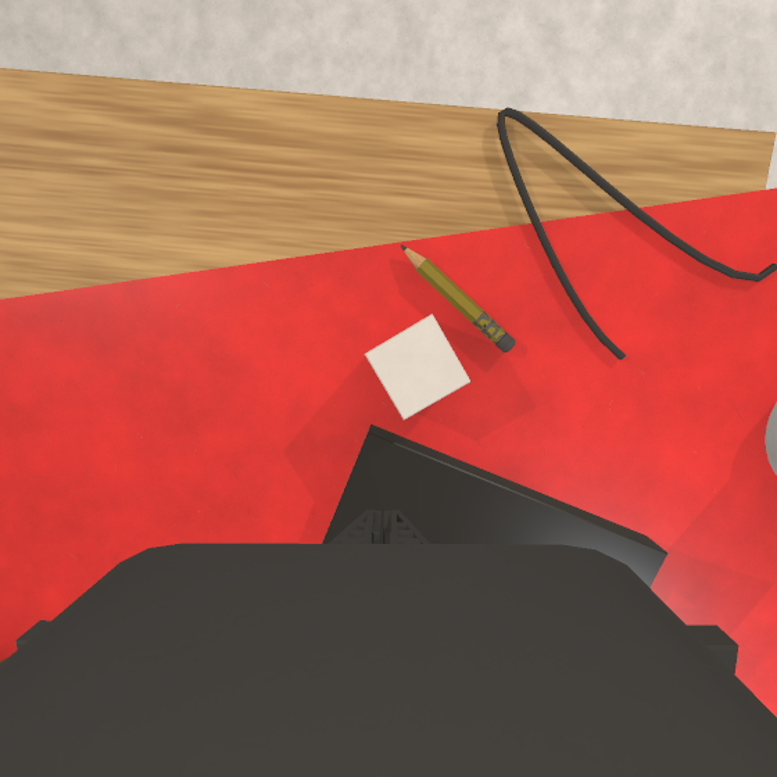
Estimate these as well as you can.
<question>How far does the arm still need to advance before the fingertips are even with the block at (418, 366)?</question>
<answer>approx. 9.3cm</answer>
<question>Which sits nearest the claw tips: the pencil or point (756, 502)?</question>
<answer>the pencil</answer>
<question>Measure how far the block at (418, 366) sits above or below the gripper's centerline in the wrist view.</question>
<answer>4.3cm up</answer>
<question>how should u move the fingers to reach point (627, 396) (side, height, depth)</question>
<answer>15.2cm to the right, 2.1cm up, 13.3cm forward</answer>
